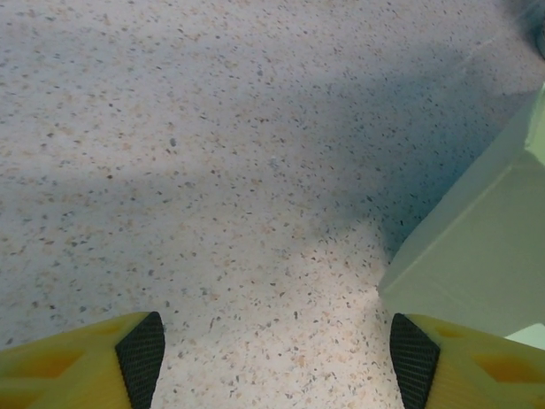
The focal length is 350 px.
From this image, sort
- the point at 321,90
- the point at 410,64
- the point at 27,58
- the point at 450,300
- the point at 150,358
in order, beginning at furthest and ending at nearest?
the point at 410,64 > the point at 321,90 > the point at 27,58 > the point at 450,300 > the point at 150,358

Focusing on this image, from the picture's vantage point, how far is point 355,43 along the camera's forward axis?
289 mm

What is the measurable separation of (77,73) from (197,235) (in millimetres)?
120

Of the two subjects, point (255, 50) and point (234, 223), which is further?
point (255, 50)

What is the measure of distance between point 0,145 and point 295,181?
0.538ft

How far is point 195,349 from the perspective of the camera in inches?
6.87

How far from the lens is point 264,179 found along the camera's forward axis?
0.719ft

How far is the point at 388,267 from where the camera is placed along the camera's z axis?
0.735 feet

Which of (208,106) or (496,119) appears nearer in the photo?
(208,106)

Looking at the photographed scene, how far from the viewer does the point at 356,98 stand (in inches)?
10.59

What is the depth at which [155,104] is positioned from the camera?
0.21 metres

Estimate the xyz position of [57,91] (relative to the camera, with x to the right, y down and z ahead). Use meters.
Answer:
(-0.122, -0.064, 0.193)

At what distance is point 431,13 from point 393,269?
27.9 cm

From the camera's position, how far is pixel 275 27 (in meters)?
0.27

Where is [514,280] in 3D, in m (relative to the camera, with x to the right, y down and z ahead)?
(0.101, 0.031, 0.142)

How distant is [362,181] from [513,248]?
0.12m

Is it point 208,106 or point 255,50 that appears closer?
point 208,106

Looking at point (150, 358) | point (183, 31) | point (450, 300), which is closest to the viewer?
point (150, 358)

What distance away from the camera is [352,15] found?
0.984 feet

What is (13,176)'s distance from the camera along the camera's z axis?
0.17 m

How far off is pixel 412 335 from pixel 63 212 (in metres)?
0.17

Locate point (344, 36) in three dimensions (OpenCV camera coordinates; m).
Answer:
(0.061, -0.141, 0.288)

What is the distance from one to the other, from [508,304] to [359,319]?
0.269ft
